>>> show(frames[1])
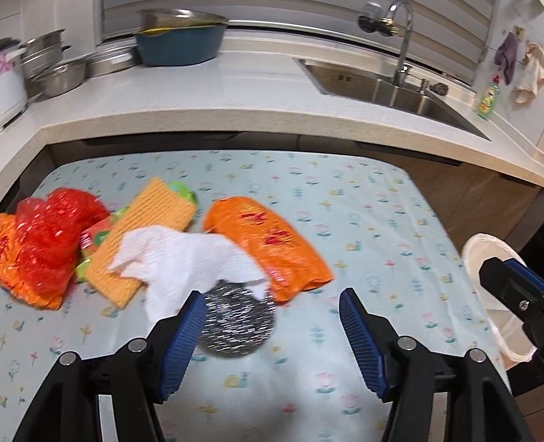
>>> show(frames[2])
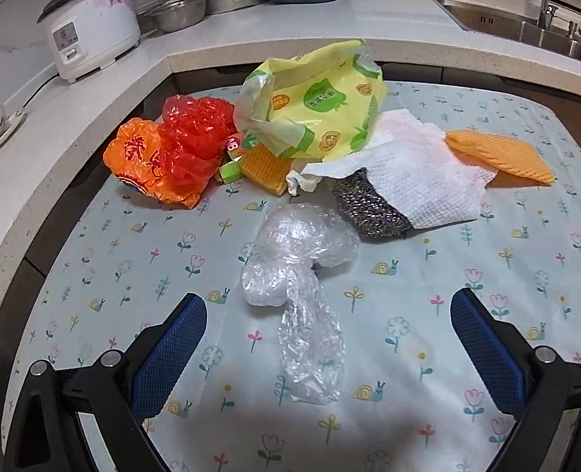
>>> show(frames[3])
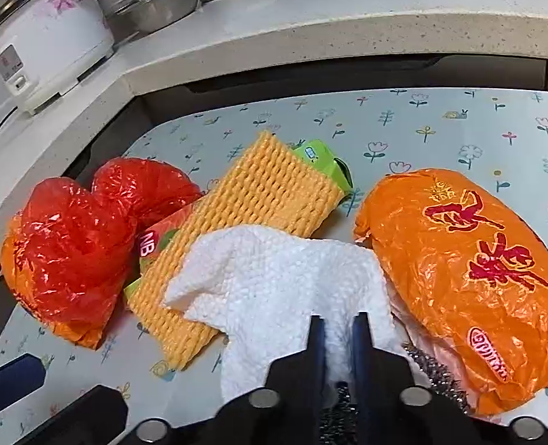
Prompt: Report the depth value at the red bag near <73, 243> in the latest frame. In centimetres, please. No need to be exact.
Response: 20

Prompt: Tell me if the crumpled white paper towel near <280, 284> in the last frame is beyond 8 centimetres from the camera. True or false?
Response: True.

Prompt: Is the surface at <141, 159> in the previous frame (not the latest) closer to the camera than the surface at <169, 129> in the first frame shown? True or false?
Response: True.

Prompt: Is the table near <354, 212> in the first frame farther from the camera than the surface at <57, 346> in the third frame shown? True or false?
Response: True.

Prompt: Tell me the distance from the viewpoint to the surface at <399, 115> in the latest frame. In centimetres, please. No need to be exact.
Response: 28

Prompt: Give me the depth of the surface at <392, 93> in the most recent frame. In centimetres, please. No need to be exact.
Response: 30

